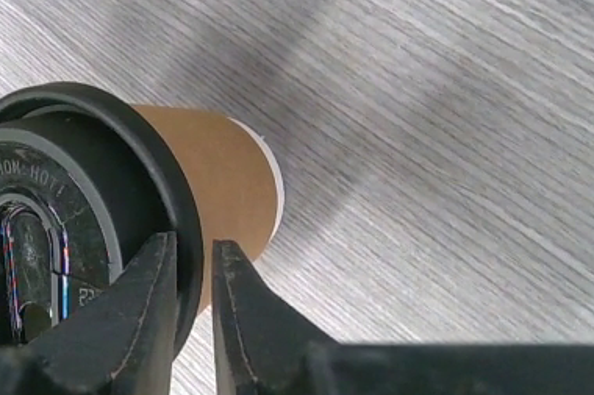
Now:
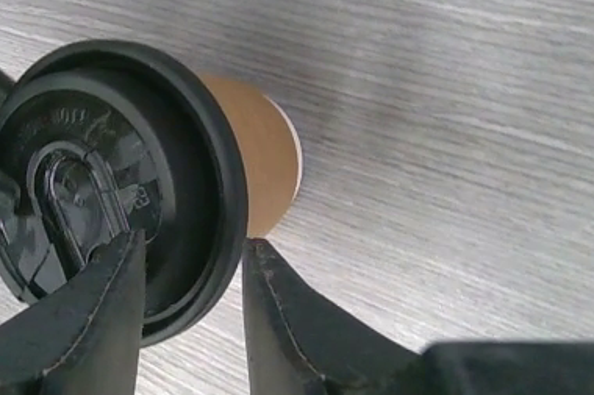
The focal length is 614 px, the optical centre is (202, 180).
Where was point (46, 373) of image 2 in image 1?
on the gripper
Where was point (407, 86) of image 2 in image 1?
[442, 151]
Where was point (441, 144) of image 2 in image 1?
[457, 221]
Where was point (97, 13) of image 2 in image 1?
out of view
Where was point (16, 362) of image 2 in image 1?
on the gripper
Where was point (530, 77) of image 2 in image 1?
[574, 188]
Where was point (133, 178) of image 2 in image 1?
moved
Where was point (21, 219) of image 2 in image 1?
moved
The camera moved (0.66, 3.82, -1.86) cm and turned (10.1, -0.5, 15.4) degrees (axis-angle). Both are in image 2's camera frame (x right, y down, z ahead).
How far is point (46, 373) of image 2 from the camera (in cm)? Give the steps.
Same point in image 1: it moves with the camera, so can't triangulate
Estimated depth ≈ 6.6 cm
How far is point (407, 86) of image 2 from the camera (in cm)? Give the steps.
Same point in image 1: (442, 151)
Lens distortion: small
Corrected for the turn = (442, 151) rotated by (-10.1, 0.5, -15.4) degrees = (446, 195)
Disparity in y = 195 − 86 = 109 px
Pixels from centre = 195 − 180 = 15 px
Depth = (focal length × move down − pixels from centre × move ahead) / disparity = (614 × 3.82 − 15 × (-1.86)) / 109 = (2345.48 − (-27.9)) / 109 = 2373.38 / 109 = 21.8 cm
